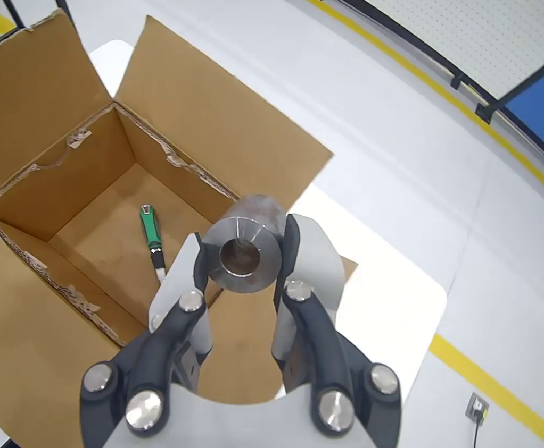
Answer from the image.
the point at (x=480, y=341) camera distance:
4.1 feet
the point at (x=44, y=429) observed depth:
0.7 feet
depth of the point at (x=340, y=191):
4.4 feet
measured depth of the point at (x=484, y=144):
5.7 feet
range to the point at (x=291, y=286):
0.3 feet
